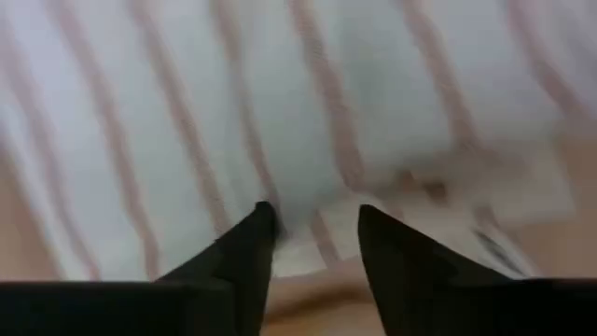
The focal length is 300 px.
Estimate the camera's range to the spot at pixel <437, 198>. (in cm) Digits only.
10.8

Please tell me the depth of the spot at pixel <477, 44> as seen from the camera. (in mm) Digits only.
97

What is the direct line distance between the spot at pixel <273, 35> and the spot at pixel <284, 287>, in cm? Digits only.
9.3

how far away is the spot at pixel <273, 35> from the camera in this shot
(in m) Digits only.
0.105

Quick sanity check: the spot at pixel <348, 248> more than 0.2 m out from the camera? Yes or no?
no

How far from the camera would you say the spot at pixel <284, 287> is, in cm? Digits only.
11.7

